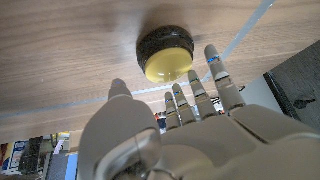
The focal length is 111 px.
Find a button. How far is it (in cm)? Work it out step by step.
Position in the image: (166, 55)
Edge pixels: (141, 68), (192, 40)
Span in the image = √((192 - 141)² + (68 - 40)²) = 58 px
Real span ≈ 7.8 cm
Distance from the camera = focal length · real span / span in the image = 111 · 7.8 / 58 = 14.9 cm
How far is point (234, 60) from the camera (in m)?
0.241
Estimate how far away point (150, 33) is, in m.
0.139
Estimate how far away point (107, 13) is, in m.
0.110
